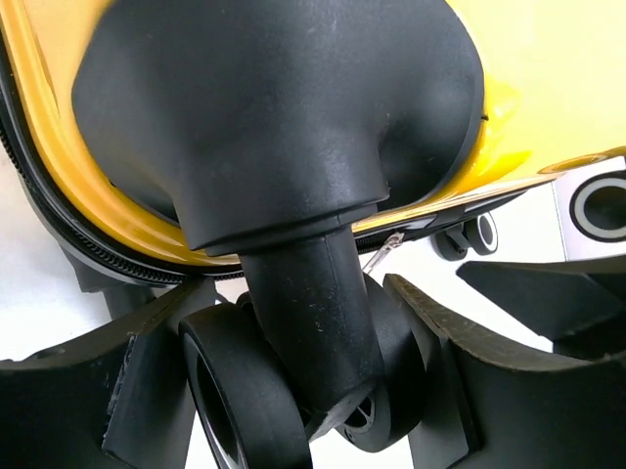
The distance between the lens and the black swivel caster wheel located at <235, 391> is 7.6cm.
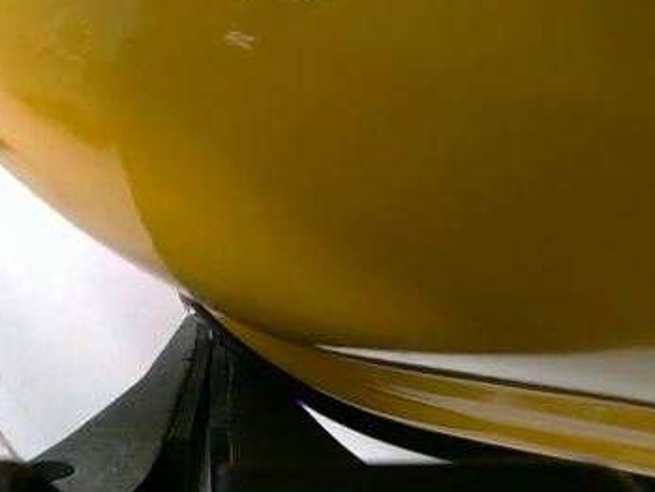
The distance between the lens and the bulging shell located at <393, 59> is 5.9cm.
